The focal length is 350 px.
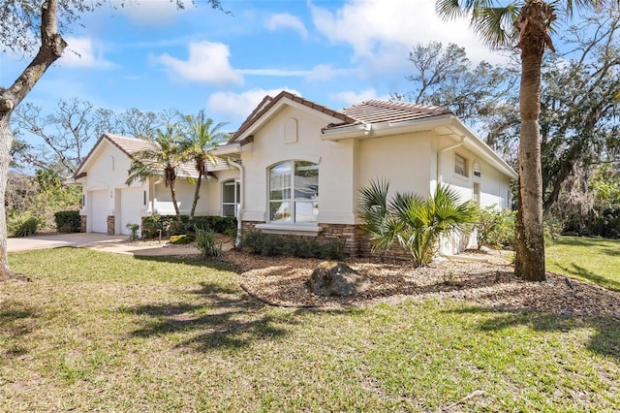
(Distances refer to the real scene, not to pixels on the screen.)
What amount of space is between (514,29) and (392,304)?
23.1 ft

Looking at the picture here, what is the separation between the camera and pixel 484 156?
1347 centimetres

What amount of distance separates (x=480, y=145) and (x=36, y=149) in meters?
39.2

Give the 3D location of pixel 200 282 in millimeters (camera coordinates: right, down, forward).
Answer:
(-2452, 1696, 7754)

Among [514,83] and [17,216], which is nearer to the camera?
[17,216]

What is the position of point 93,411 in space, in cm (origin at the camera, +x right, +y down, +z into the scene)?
(-193, 183, 311)

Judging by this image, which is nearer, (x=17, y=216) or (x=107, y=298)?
(x=107, y=298)

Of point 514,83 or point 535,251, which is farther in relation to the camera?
point 514,83

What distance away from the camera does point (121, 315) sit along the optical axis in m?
5.54

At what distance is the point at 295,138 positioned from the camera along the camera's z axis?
1143 centimetres

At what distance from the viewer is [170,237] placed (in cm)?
1672

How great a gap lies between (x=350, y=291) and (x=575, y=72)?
23123 millimetres

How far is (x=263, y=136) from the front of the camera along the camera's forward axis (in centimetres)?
1234

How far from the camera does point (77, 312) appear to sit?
5672 mm

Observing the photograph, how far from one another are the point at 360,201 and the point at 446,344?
627cm

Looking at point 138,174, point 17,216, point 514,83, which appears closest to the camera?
point 138,174

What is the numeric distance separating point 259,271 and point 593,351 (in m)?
6.40

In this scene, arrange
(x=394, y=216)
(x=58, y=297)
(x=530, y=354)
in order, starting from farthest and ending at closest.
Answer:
(x=394, y=216)
(x=58, y=297)
(x=530, y=354)

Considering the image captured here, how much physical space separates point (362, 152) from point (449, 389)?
7.93m

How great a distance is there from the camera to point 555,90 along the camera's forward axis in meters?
21.2

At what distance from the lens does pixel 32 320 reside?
536 cm

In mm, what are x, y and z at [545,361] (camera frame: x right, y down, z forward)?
(2667, 1747, 3932)

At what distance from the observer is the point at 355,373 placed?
3.70 metres
